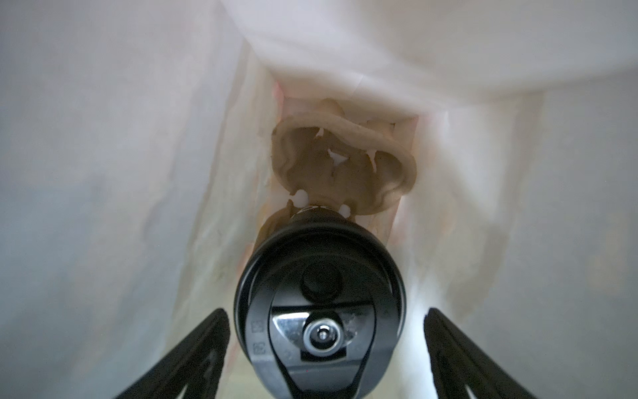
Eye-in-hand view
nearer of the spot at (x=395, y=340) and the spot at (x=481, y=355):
spot at (x=481, y=355)
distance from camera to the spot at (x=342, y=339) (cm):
10
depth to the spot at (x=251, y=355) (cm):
10
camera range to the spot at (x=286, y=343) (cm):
10
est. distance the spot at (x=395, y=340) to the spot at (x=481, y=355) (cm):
4
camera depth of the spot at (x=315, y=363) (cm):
10
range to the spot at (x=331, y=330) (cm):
10
